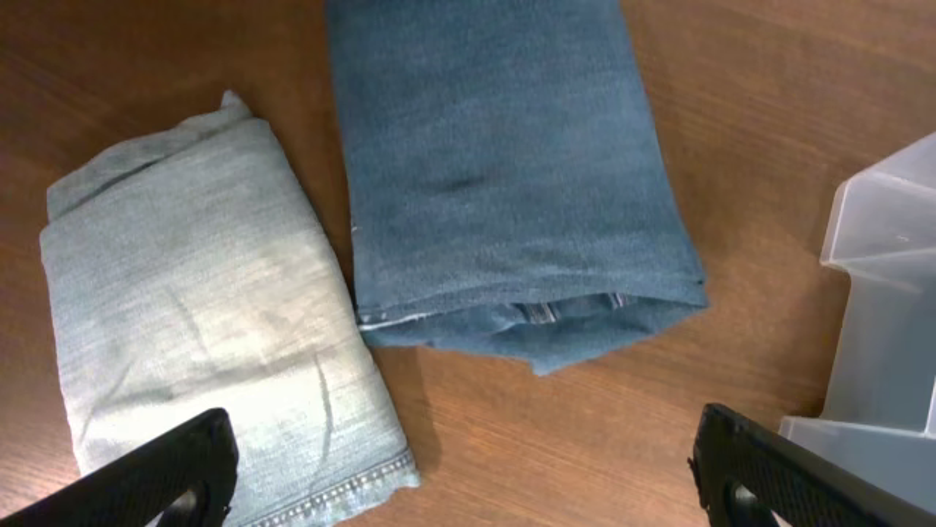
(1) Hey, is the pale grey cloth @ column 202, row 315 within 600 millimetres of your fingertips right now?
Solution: Yes.
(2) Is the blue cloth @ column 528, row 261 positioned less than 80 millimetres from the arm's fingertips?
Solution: No.
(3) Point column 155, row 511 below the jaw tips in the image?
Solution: Yes.
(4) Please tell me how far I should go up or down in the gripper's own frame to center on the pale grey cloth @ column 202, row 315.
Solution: Down: 70 millimetres.
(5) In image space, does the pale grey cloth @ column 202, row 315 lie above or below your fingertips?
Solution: Above.
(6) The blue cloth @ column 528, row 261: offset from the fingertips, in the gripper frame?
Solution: Right: 32 millimetres, down: 36 millimetres, forward: 156 millimetres.
